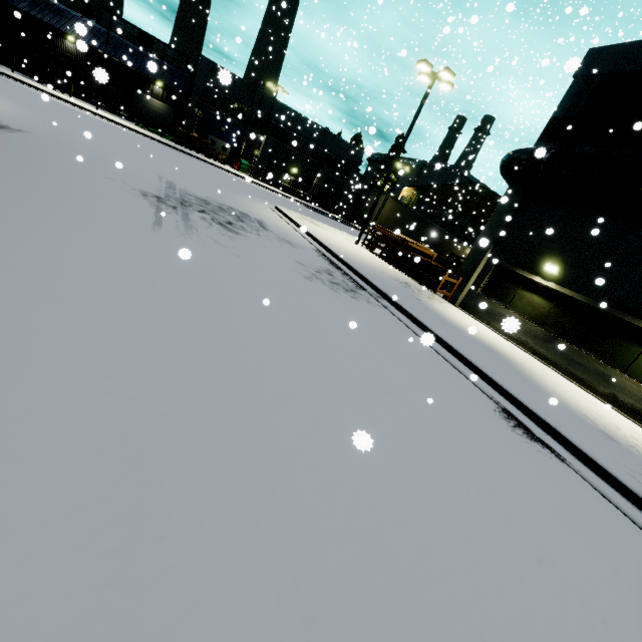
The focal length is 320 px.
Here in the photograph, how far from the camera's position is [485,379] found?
23.7ft

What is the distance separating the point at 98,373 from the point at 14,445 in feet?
2.91

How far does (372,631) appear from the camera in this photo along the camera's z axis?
2.04 m

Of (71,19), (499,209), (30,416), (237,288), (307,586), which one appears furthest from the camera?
(71,19)

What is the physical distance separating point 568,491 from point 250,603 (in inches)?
193

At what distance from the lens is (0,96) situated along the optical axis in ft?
49.5

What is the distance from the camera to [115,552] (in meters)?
1.85

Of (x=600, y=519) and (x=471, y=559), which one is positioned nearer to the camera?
(x=471, y=559)

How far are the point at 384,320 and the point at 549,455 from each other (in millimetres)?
4456

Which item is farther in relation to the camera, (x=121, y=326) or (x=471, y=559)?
(x=121, y=326)

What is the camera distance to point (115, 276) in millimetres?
4660

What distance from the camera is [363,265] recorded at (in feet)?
45.8

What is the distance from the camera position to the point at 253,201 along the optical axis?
67.2 ft

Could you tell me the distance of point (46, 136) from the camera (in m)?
11.4

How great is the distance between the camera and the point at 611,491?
5.04 meters

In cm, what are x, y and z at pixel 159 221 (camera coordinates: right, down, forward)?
(-403, -250, 804)

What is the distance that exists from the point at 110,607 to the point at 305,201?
43528mm

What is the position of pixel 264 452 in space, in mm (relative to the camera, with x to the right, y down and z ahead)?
(-518, 1205, 2932)

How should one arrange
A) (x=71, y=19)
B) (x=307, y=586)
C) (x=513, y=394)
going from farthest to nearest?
(x=71, y=19) > (x=513, y=394) > (x=307, y=586)

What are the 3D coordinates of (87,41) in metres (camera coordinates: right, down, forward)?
(-25.43, -30.46, 35.00)

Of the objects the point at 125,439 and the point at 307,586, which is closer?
the point at 307,586

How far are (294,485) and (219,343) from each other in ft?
7.08

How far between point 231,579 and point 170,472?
85 centimetres
